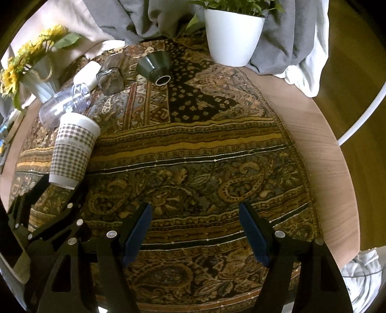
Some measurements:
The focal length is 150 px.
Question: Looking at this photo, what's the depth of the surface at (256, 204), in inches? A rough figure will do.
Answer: Estimated at 6 inches.

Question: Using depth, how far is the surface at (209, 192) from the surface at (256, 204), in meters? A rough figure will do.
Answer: I get 0.06 meters.

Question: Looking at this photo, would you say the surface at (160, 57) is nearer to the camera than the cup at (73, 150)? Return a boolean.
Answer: False

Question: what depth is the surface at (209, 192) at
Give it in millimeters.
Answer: Approximately 170 millimeters.

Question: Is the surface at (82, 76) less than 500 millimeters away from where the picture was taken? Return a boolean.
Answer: True

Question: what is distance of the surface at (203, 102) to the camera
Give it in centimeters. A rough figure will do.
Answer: I'd say 24 centimeters.

